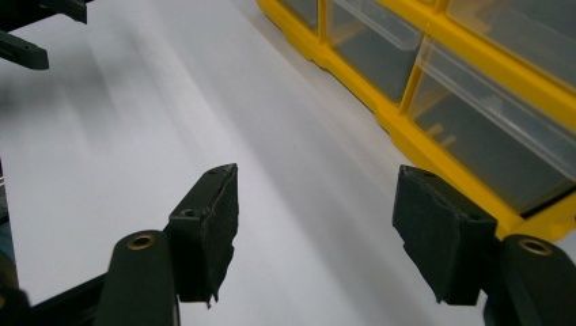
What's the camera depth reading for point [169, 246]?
65 mm.

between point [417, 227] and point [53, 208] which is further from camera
Point [53, 208].

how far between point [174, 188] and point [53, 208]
124 mm.

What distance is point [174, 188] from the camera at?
282 mm.

